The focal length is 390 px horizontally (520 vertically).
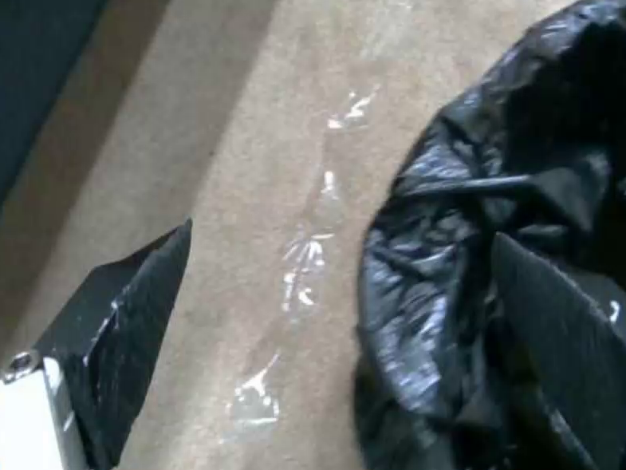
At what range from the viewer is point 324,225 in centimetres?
44.1

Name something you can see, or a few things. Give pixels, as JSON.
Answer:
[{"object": "black bag", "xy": [534, 158]}]

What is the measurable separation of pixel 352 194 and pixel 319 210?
0.040 metres

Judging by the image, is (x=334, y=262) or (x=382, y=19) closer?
(x=334, y=262)

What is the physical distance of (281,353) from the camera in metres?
0.404

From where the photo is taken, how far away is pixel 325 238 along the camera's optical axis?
1.433 ft

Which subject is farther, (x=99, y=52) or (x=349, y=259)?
(x=99, y=52)

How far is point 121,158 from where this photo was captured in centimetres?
47.3

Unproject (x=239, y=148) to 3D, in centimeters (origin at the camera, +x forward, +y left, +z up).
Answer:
(47.0, 8.8, 7.8)

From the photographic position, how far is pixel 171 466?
1.244 ft

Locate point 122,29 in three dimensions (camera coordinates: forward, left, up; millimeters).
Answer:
(525, 258, 208)

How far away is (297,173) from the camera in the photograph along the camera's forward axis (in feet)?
1.503

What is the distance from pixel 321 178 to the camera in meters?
0.456

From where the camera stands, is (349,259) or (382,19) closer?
(349,259)

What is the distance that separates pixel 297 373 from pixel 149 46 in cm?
37.4

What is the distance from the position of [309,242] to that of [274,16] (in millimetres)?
245

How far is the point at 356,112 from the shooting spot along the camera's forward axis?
0.475 m

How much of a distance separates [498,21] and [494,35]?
1.8 cm
